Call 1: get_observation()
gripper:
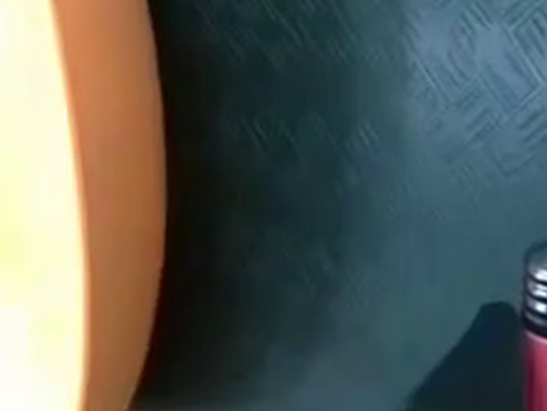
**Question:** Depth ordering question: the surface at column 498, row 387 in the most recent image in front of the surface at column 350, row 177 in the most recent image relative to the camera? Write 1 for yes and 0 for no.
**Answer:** 1

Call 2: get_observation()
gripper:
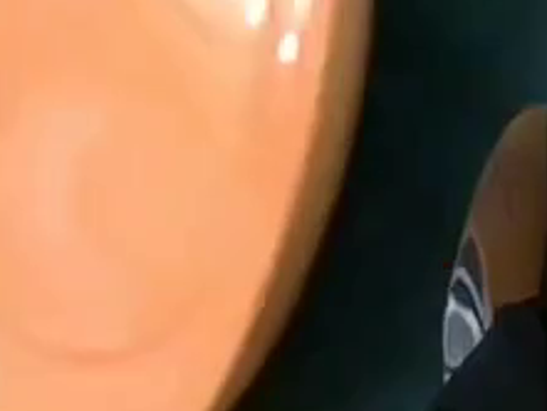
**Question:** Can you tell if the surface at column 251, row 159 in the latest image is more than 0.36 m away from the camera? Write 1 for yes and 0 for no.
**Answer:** 0

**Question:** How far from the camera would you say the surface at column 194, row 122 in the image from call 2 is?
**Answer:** Approximately 0.190 m.

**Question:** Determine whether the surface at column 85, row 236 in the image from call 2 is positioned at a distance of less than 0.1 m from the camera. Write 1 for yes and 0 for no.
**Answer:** 0

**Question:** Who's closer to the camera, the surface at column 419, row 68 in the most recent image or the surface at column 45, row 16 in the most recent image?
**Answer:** The surface at column 419, row 68 in the most recent image.

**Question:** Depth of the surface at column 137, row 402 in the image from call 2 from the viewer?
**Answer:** Approximately 0.201 m.

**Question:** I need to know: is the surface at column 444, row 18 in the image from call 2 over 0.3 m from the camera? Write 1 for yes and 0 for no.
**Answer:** 0

